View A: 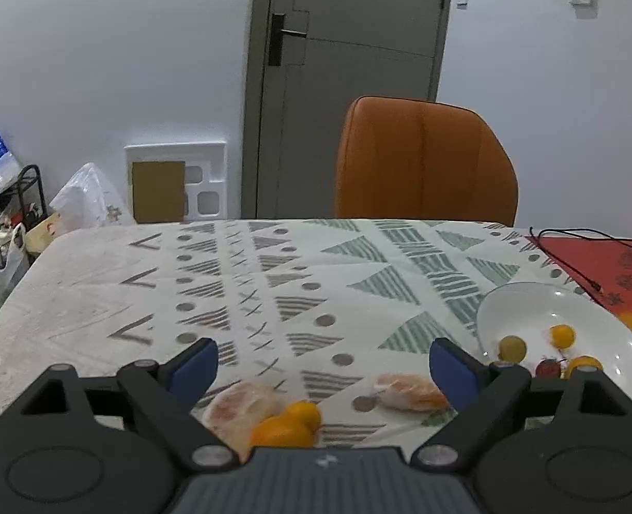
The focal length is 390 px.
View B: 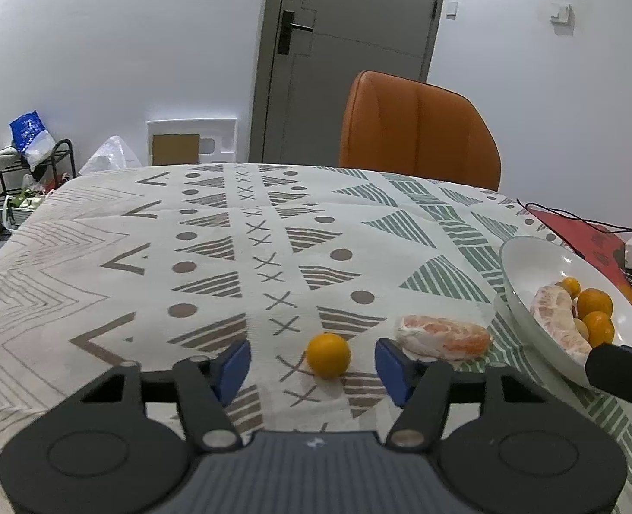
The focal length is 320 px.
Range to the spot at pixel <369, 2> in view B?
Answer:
Seen from the camera, the spot at pixel <369, 2> in view B lies at a depth of 1206 millimetres.
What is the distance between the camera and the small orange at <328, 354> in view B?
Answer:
The depth of the small orange at <328, 354> in view B is 165 millimetres.
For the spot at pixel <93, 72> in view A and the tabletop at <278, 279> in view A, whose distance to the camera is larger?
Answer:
Of the pair the spot at pixel <93, 72> in view A and the tabletop at <278, 279> in view A, the one farther out is the spot at pixel <93, 72> in view A.
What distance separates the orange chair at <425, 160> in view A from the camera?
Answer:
The distance between the camera and the orange chair at <425, 160> in view A comes out to 823 millimetres.
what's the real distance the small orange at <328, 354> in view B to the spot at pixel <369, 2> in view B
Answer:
The 3D distance between the small orange at <328, 354> in view B and the spot at pixel <369, 2> in view B comes to 1694 millimetres.
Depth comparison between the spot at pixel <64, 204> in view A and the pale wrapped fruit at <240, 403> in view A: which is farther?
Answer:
Of the spot at pixel <64, 204> in view A and the pale wrapped fruit at <240, 403> in view A, the more distant from the viewpoint is the spot at pixel <64, 204> in view A.
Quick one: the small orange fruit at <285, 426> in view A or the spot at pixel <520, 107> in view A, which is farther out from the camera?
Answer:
Comparing the spot at pixel <520, 107> in view A with the small orange fruit at <285, 426> in view A, the object at greater depth is the spot at pixel <520, 107> in view A.
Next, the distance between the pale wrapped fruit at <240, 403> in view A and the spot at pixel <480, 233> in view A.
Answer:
The straight-line distance between the pale wrapped fruit at <240, 403> in view A and the spot at pixel <480, 233> in view A is 462 millimetres.
